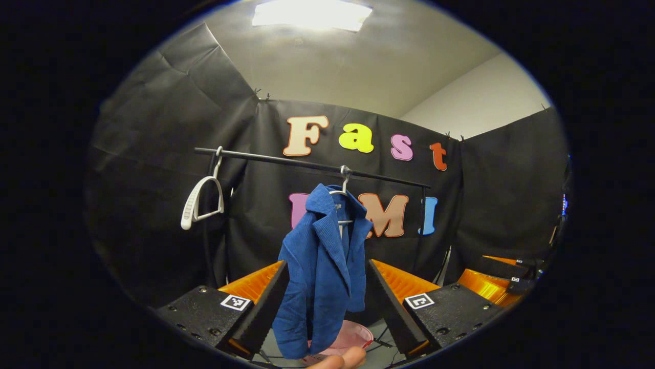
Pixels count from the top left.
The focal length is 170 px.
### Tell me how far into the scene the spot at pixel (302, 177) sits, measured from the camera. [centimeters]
88.0 cm

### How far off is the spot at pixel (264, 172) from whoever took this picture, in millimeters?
844 mm

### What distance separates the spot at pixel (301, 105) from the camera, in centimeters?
100.1 cm

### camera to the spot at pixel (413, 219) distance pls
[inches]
35.0 in

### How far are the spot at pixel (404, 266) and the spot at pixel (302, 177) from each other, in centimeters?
87.3 cm

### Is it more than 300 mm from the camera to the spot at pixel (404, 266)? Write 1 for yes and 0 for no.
1

